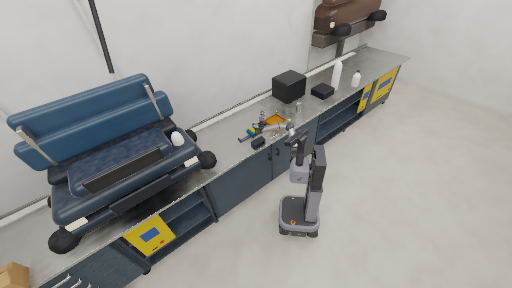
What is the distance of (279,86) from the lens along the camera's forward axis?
2.627m

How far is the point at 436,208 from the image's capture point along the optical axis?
2.488 meters

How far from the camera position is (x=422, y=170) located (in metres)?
2.891

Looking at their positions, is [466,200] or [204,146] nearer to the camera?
[204,146]

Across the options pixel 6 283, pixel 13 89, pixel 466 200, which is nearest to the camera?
pixel 6 283

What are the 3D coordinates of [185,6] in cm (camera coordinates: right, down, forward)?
(-80.4, -156.7, 239.0)

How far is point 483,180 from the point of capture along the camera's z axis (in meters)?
2.709

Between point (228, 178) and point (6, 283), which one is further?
point (228, 178)

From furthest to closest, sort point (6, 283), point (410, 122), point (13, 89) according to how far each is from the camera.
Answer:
point (410, 122) → point (13, 89) → point (6, 283)

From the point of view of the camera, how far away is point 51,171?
1.639m

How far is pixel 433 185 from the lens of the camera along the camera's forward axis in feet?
8.895

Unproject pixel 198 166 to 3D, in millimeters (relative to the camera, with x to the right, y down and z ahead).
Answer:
(-539, 211, 1967)

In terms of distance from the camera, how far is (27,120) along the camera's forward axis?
1499mm

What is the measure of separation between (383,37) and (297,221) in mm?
4469

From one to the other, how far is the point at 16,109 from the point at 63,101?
890 mm

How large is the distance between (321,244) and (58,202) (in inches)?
94.11

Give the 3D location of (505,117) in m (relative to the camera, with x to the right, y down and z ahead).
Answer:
(4.206, -0.447, 3.535)

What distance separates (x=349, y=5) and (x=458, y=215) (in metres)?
3.464

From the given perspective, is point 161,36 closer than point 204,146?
No

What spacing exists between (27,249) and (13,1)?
6.311 ft

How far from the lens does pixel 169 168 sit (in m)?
1.820

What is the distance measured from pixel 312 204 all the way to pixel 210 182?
3.283 feet

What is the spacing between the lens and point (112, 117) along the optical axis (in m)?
1.759
